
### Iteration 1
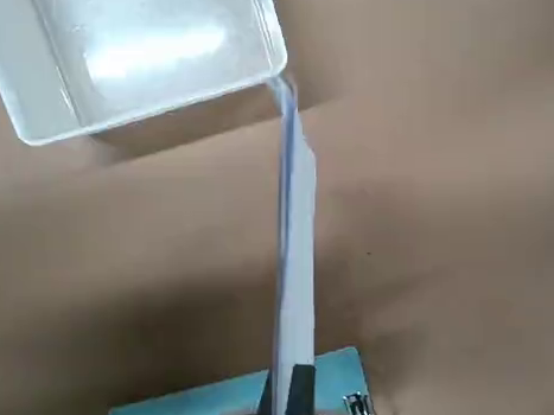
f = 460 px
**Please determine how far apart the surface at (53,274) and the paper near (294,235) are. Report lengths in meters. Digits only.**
0.473


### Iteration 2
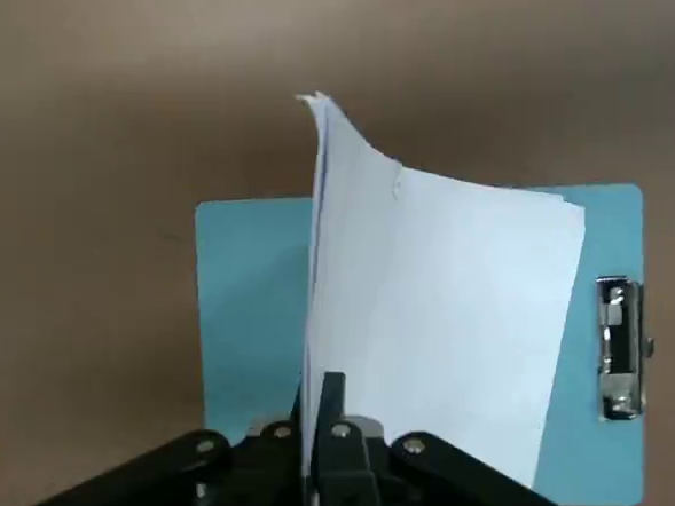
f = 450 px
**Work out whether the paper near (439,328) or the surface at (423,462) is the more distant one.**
paper near (439,328)

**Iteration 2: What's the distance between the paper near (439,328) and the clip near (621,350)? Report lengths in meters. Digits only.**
0.127

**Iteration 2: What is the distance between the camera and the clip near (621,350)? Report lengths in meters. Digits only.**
0.290

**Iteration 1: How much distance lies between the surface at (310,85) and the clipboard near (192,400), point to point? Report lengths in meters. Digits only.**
0.394

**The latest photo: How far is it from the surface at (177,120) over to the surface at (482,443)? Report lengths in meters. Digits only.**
0.309

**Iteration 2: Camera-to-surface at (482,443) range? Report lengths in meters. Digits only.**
0.288

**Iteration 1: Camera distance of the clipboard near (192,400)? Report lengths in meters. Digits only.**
0.555

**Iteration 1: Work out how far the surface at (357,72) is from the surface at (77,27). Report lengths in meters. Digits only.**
0.290

